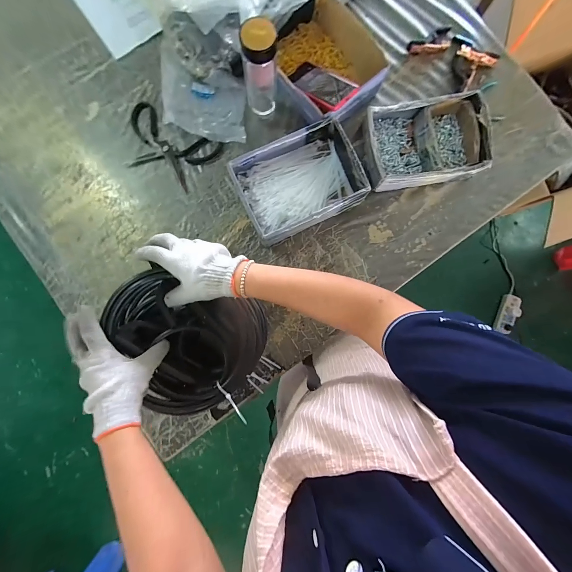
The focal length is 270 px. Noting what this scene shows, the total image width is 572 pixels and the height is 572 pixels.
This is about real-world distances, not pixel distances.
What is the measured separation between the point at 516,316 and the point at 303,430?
1.485 metres

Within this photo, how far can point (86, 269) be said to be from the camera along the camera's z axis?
1.965ft

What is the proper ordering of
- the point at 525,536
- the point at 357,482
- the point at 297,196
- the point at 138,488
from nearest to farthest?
the point at 525,536
the point at 357,482
the point at 138,488
the point at 297,196

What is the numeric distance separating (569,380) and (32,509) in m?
2.011

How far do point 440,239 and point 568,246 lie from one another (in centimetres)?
119.8

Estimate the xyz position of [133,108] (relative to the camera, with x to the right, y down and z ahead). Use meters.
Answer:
(-0.352, -0.409, 0.625)

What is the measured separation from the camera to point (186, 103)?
0.615m

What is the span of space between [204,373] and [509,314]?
145.7 centimetres

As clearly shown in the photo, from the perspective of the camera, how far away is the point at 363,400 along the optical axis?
10.59 inches

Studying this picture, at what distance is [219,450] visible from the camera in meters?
1.275

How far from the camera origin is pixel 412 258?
0.627m

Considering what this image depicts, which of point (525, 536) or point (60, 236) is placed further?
point (60, 236)

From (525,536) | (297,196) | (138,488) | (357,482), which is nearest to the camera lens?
(525,536)

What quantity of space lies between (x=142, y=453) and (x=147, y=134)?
63.9 cm

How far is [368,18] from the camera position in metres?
0.662

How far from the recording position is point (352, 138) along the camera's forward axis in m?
0.642

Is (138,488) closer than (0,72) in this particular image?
Yes

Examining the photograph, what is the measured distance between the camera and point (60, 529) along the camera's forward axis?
1.269 m

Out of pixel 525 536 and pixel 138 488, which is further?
pixel 138 488

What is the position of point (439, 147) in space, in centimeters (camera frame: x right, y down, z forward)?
(35.6, -32.1, 62.7)

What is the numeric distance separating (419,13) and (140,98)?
0.722m

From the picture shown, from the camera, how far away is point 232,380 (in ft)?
1.494

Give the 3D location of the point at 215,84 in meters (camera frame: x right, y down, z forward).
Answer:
(-0.164, -0.471, 0.633)
